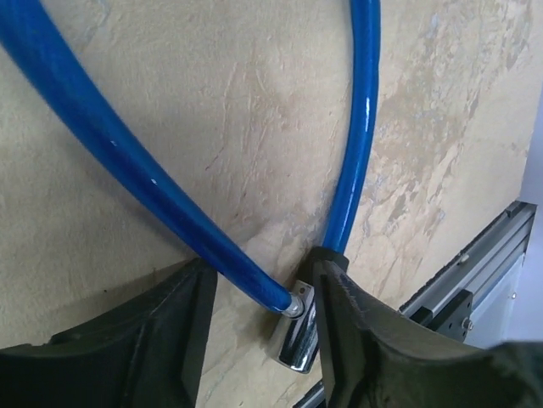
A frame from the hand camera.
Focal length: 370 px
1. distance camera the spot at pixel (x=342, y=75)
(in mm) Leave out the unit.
176
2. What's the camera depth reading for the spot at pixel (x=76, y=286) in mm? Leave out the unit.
121
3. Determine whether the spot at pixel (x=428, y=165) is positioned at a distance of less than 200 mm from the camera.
No
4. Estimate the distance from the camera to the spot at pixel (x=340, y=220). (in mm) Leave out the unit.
196
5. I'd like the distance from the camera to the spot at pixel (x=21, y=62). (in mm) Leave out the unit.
92
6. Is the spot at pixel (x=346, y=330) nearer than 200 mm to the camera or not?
Yes
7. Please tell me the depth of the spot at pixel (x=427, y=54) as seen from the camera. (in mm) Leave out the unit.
219
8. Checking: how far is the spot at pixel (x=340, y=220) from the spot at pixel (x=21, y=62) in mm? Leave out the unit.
150
